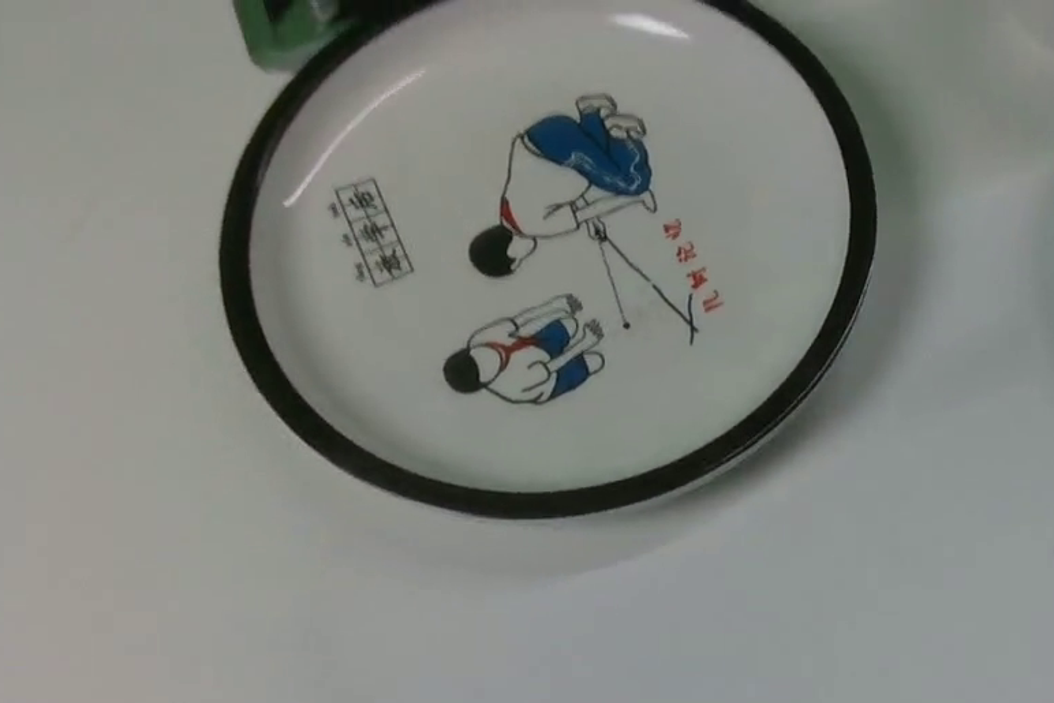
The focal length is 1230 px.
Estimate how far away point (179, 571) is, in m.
0.344
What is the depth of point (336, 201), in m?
0.375
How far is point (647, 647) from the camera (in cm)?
33.0
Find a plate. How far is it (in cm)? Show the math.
Pixel: (550, 227)
Endpoints: (220, 259), (871, 259)
Span in the image = 871 - 220 = 651 px
True span ≈ 18.5 cm
Distance = focal length * true span / span in the image = 1230 * 18.5 / 651 = 35.0 cm
